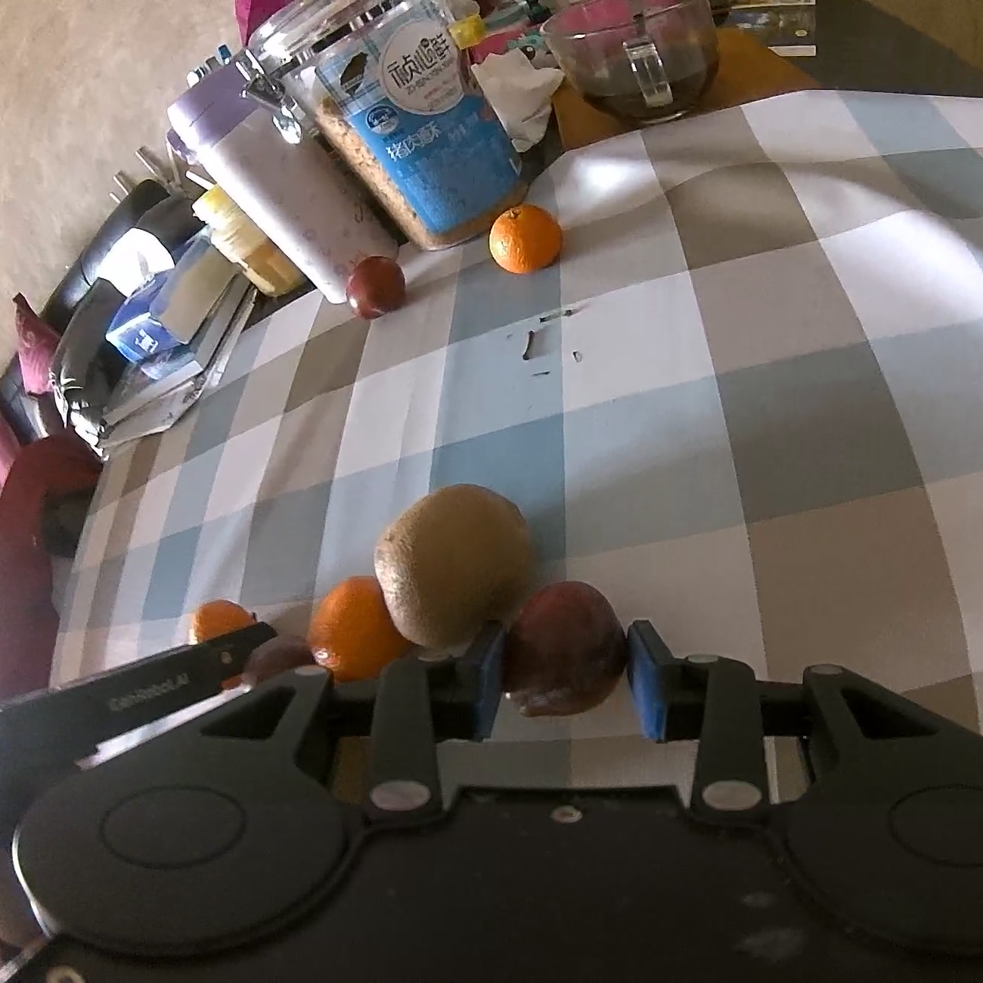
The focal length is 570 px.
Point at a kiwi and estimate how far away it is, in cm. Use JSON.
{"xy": [456, 561], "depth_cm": 17.0}
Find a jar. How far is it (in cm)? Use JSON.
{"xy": [380, 76], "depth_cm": 21.9}
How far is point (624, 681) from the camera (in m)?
0.173
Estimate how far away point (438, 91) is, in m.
0.241
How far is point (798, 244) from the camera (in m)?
0.225
